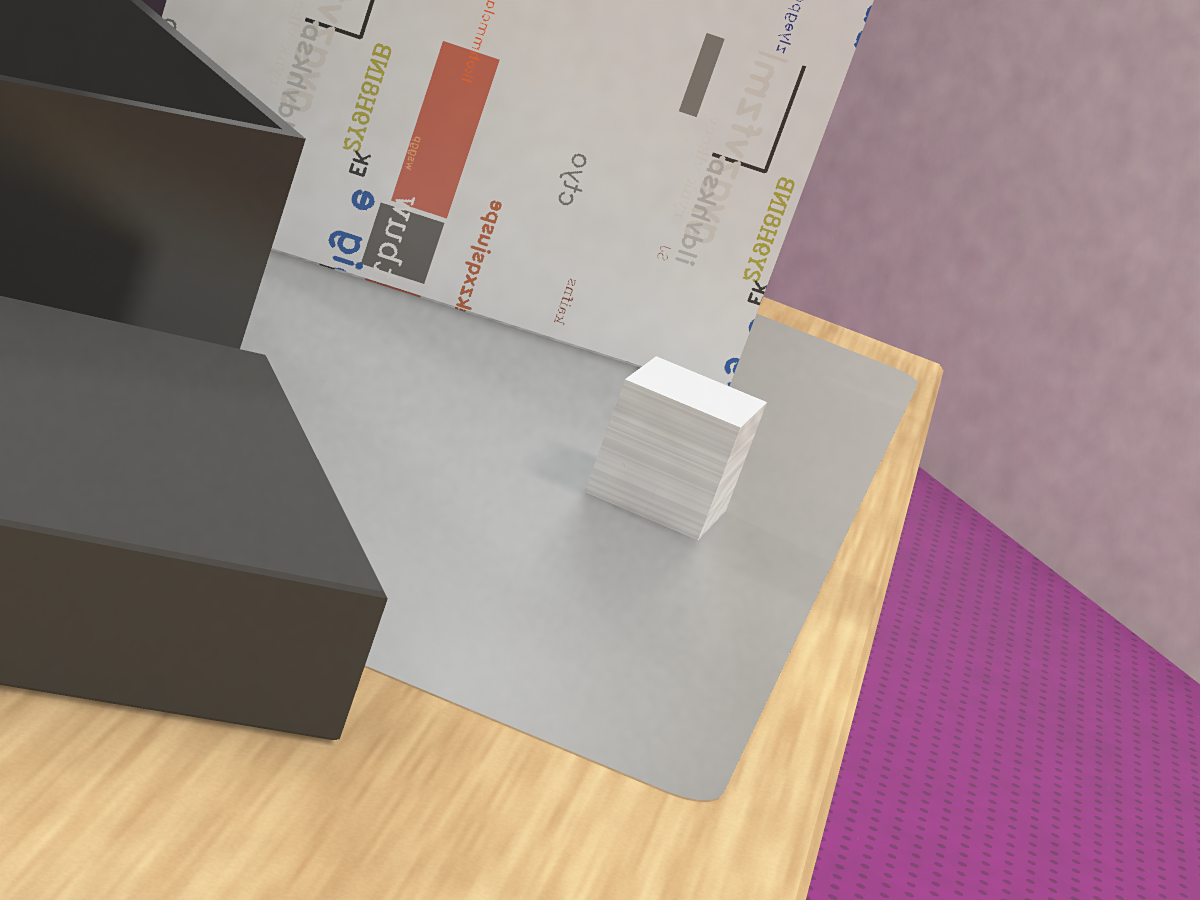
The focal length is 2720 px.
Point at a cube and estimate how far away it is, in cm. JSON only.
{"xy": [675, 447], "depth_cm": 62.2}
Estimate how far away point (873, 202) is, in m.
4.329
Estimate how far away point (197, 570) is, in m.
0.443
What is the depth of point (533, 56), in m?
0.714
